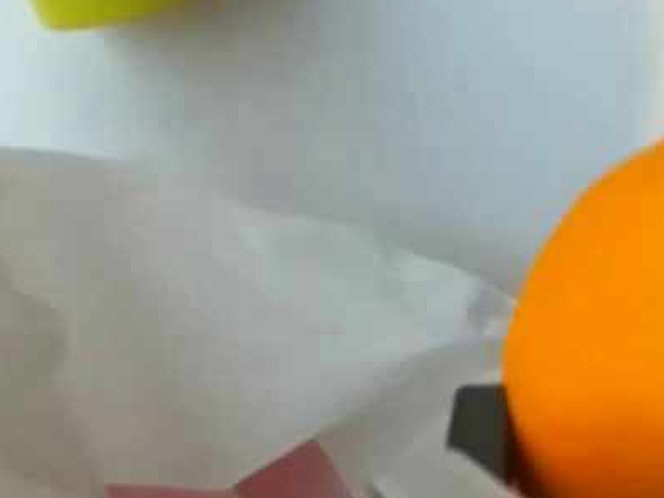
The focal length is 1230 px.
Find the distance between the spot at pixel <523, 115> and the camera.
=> Depth: 332mm.
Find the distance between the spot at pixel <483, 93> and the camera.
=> Depth: 328mm.
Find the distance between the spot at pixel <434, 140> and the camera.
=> Depth: 328mm.
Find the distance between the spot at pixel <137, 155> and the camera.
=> Depth: 314mm.
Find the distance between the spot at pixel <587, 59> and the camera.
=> Depth: 332mm.
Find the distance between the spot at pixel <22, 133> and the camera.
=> Depth: 308mm.
